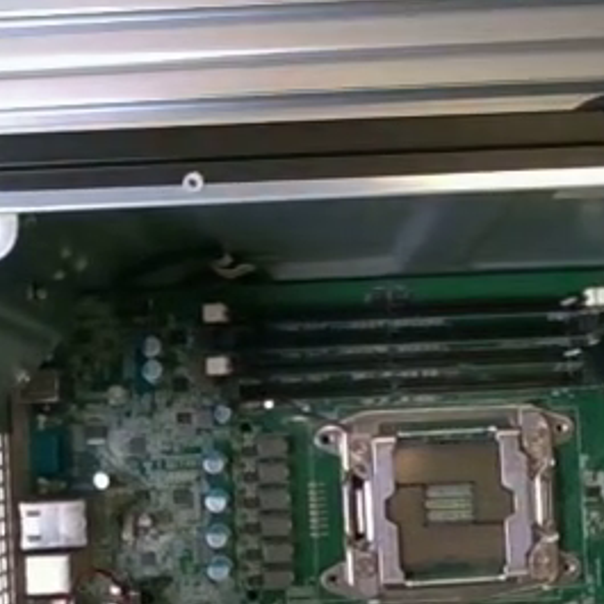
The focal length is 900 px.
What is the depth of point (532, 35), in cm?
38.2
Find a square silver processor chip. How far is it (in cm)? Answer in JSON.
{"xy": [450, 509], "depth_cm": 35.8}
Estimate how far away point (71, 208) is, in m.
0.212
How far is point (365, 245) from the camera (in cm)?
31.7
